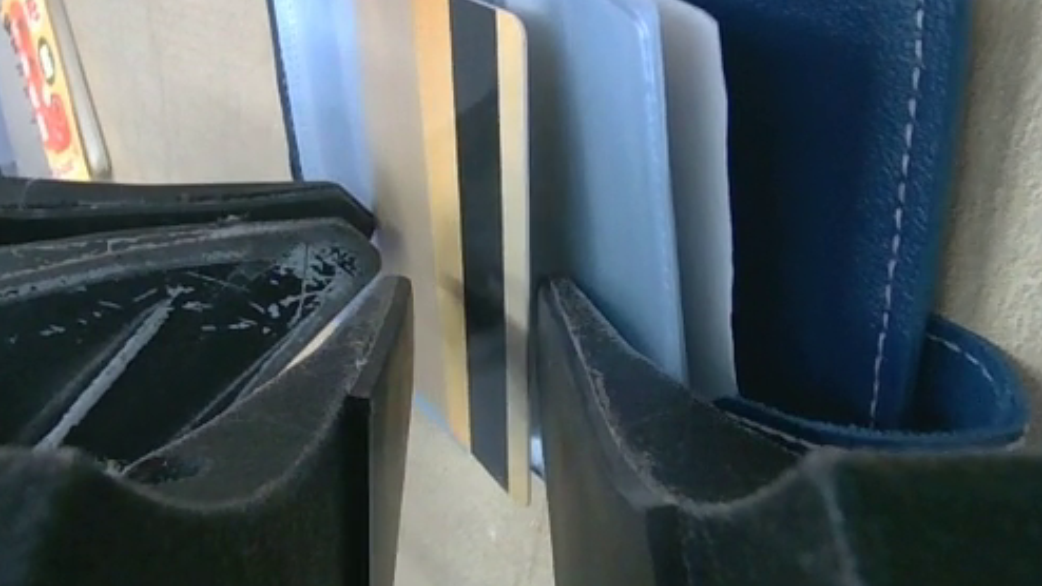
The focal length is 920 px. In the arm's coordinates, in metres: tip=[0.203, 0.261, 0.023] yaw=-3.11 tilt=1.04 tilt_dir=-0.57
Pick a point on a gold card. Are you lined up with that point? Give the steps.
Gold card: at (448, 163)
Where the gripper would land if it went straight down: (483, 288)
Offset right in the image ≈ -0.009 m
Offset up in the image ≈ 0.019 m
Image right, in the arm's axes = (cos(yaw), sin(yaw)) = (cos(-3.11), sin(-3.11)) = (-1.000, -0.032)
Image up, in the arm's axes = (-sin(yaw), cos(yaw)) = (0.032, -1.000)
Move = offset right × image right + offset up × image up = -0.009 × (-1.000, -0.032) + 0.019 × (0.032, -1.000) = (0.010, -0.019) m
Target = tip + move = (0.203, 0.261) + (0.010, -0.019) = (0.213, 0.242) m
Length of the move = √(0.010² + (-0.019)²) = 0.021 m
Lined up (within 0.02 m)? 0.021 ≥ 0.02, so no
